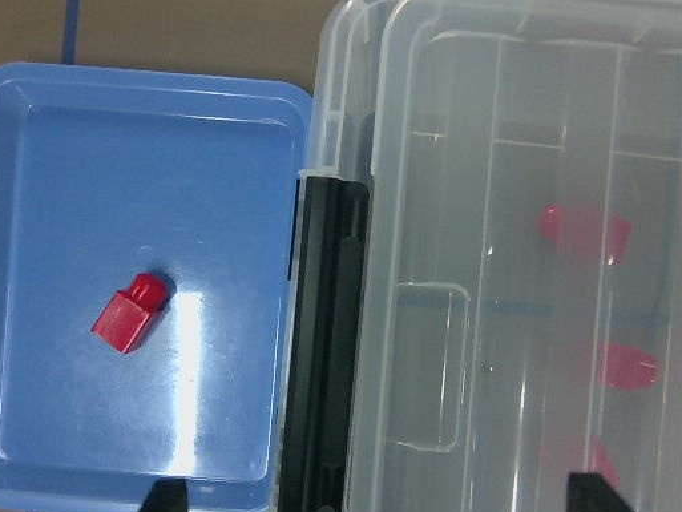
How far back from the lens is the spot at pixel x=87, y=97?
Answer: 463 millimeters.
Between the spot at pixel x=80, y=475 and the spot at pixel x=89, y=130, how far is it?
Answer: 268 millimeters.
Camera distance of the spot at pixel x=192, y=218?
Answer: 476 millimeters.
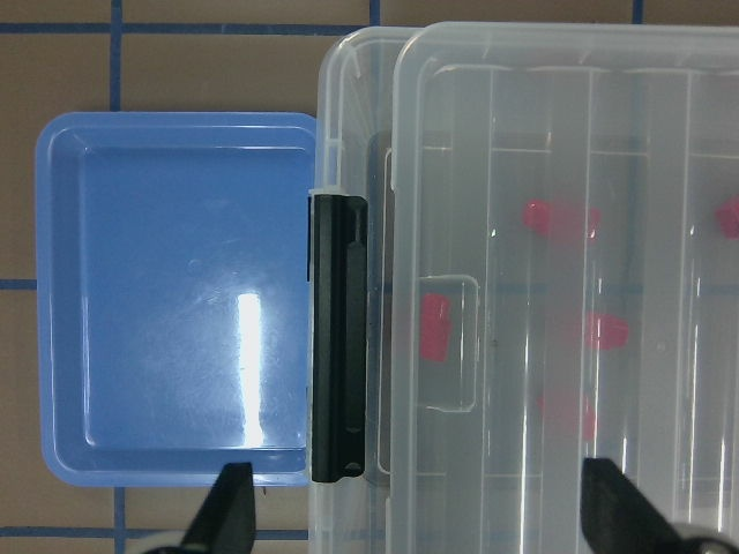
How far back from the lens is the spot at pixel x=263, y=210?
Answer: 491 millimeters.
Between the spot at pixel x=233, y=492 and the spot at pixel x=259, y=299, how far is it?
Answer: 376 millimeters.
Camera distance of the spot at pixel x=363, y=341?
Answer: 331 millimeters.
